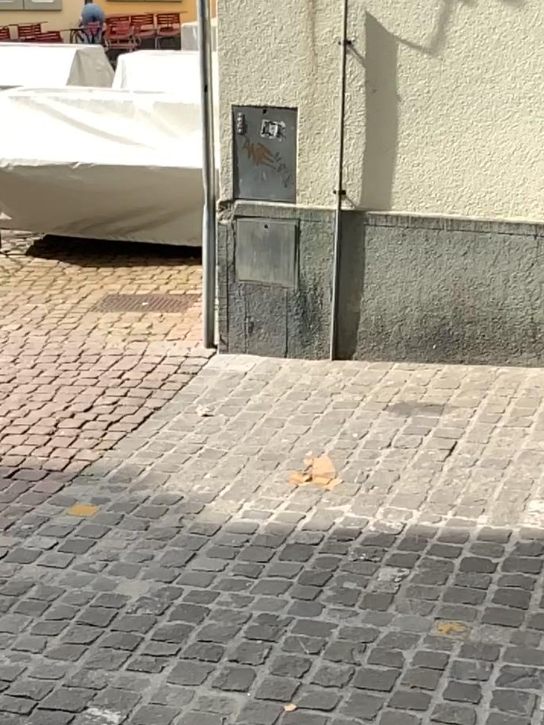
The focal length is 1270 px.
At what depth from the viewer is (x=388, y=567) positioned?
12.4 feet

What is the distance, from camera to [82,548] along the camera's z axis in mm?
3982

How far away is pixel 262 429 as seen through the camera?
499 centimetres

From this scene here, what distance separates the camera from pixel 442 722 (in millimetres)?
2903

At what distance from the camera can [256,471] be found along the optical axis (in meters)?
4.55

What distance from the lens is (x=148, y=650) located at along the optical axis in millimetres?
3305
